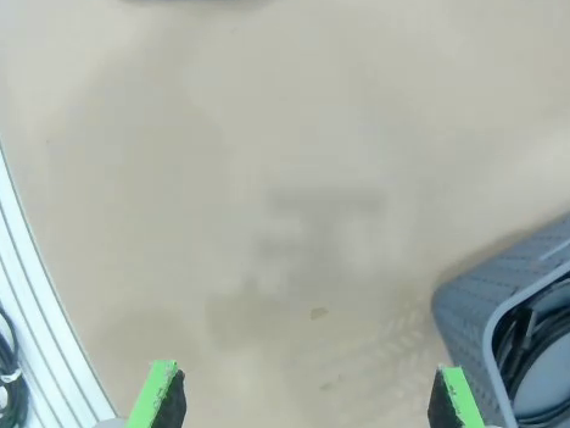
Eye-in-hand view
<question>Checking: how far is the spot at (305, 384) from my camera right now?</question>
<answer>Approx. 32.5 centimeters.</answer>
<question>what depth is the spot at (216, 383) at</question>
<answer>Approx. 32.7 centimeters.</answer>
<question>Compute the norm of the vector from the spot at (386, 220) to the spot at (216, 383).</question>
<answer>Approx. 18.3 centimeters.</answer>
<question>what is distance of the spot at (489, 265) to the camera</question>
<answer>Approx. 30.4 centimeters.</answer>
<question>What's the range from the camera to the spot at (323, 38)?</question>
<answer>Approx. 33.3 centimeters.</answer>
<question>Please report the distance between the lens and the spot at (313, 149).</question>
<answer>Approx. 33.1 centimeters.</answer>
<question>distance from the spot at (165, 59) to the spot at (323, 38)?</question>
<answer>Approx. 12.7 centimeters.</answer>
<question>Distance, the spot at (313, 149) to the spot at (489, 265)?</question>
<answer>Approx. 15.7 centimeters.</answer>
